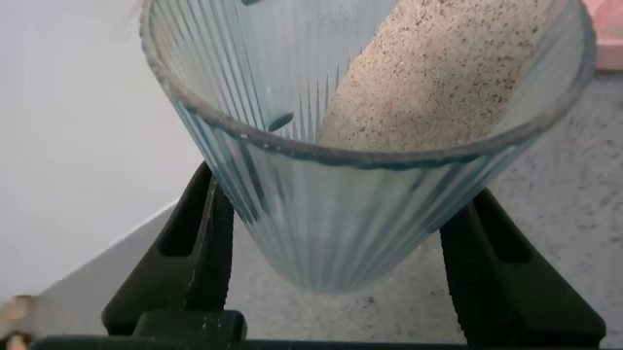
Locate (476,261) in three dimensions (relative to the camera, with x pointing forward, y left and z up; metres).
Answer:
(0.084, -0.046, -0.024)

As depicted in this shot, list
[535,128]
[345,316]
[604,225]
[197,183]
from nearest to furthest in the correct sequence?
[535,128], [197,183], [604,225], [345,316]

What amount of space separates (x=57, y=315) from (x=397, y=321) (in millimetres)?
815

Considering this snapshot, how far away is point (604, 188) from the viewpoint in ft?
0.689

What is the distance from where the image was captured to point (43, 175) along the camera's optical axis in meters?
0.442

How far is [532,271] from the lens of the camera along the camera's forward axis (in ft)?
0.243

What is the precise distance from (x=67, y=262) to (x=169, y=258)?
816 millimetres

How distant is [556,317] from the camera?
2.56 inches

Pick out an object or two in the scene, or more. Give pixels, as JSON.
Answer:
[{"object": "cup", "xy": [351, 210]}, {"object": "powder", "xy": [439, 79]}]

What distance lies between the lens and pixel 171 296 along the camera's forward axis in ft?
0.226

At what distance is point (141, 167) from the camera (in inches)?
18.10

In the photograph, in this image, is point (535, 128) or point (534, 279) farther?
point (534, 279)

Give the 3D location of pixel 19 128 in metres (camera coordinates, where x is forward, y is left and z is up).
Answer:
(0.366, 0.335, 0.053)

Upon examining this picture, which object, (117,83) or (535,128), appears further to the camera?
(117,83)

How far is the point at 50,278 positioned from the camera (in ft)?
2.488

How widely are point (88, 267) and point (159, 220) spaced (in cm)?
28.7

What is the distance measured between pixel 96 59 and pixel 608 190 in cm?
44.1

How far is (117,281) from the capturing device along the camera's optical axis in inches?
23.33
